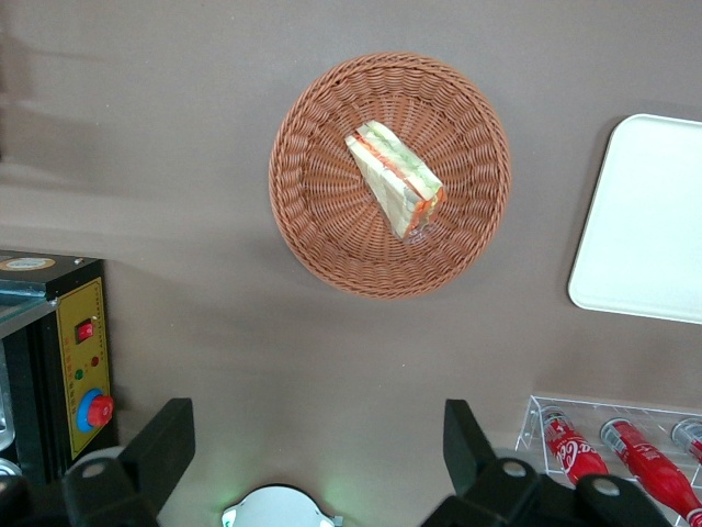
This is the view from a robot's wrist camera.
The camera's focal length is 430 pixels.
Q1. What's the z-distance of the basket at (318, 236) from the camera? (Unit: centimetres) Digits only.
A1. 56.8

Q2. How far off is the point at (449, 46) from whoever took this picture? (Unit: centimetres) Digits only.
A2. 52.3

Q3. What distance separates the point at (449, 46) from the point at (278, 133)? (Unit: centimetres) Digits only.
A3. 23.8

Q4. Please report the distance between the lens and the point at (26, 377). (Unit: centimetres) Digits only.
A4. 50.3

